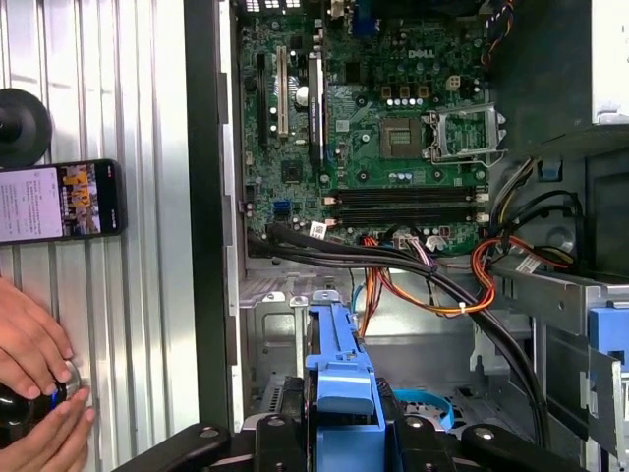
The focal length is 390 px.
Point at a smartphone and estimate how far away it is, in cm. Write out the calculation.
Location: (71, 201)
Opposite edges: (56, 164), (63, 239)
Apparent size = sqrt((63 - 56)^2 + (239 - 164)^2) = 75 px
Physical size ≈ 7.7 cm
Depth = focal length * physical size / apparent size = 390 * 7.7 / 75 = 40.0 cm
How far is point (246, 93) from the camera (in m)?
0.389
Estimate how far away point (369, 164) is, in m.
0.390
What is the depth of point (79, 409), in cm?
40.3
